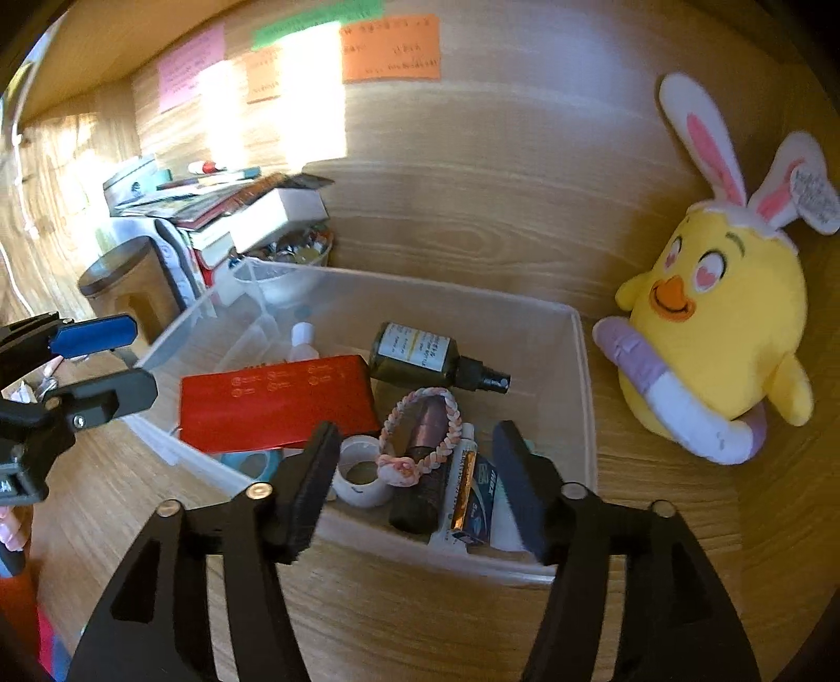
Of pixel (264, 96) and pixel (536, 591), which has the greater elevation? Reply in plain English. It's pixel (264, 96).
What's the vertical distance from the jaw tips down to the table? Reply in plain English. The tips are 7.1 cm up.
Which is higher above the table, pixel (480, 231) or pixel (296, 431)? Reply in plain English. It's pixel (480, 231).
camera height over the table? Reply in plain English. It's 18.8 cm up.
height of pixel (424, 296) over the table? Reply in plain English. It's 6.3 cm up.
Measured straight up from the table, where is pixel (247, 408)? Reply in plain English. Its height is 4.0 cm.
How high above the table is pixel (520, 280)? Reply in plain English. Its height is 2.5 cm.
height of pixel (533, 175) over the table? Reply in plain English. Its height is 12.9 cm.
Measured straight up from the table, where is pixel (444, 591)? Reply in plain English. It's 0.0 cm up.
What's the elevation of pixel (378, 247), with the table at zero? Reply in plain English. Its height is 3.7 cm.
